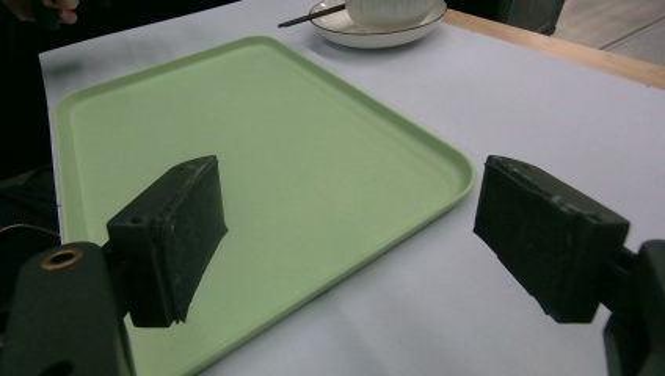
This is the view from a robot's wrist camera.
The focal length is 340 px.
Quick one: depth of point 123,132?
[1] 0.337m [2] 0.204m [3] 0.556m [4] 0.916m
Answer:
[1] 0.337m
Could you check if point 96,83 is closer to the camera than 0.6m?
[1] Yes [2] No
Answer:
[1] Yes
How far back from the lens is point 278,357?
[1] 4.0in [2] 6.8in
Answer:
[2] 6.8in
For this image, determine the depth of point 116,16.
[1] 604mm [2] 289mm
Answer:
[1] 604mm
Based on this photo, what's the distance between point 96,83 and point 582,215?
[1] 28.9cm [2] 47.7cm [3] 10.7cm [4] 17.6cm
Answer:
[2] 47.7cm
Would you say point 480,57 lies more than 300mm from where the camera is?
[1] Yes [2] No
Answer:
[1] Yes
